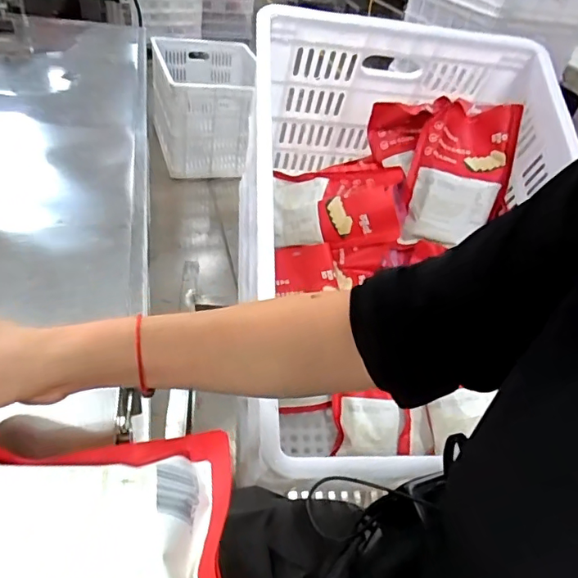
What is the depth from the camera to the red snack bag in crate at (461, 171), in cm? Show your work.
Edge pixels: (472, 108), (445, 246)
Real size across the line of sight ≈ 24.7 cm
Size in the image = √((472 - 445)² + (246 - 108)²) = 141 px
Focal length ≈ 520 px
Depth = focal length · real size / size in the image = 520 · 24.7 / 141 = 91.1 cm
